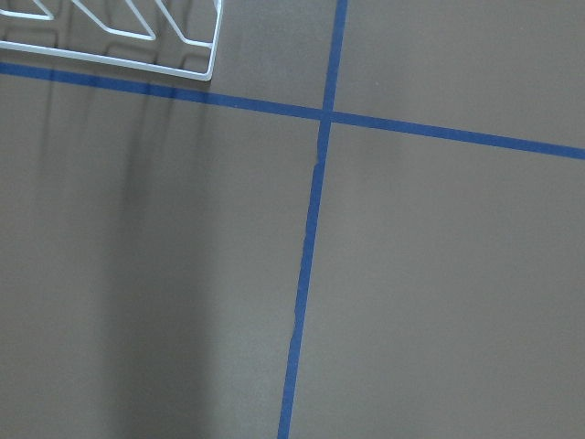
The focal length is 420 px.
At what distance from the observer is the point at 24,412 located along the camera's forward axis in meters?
0.367

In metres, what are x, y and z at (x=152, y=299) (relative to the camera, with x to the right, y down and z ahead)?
(-0.125, 0.072, 0.374)

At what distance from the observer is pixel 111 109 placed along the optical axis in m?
0.370

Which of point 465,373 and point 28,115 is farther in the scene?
point 465,373

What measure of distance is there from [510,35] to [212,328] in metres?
0.384

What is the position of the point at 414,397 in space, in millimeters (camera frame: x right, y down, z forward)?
(111, 165, 390)

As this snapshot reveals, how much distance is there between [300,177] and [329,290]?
105 mm

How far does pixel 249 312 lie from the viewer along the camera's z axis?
1.244 feet

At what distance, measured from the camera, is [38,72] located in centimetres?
36.5

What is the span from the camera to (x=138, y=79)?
37.1 centimetres

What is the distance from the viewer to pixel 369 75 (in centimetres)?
38.4

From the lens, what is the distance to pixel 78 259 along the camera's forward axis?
1.211 feet

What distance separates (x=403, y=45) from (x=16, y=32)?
1.116 feet

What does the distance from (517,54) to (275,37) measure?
0.226m

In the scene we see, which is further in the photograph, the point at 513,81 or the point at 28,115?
the point at 513,81

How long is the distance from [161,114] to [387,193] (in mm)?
214

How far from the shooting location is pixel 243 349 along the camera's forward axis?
379 mm

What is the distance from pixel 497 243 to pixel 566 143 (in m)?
0.116

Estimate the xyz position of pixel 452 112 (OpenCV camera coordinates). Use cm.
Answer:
(14.6, -9.8, 39.0)

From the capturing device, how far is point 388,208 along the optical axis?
1.269 feet
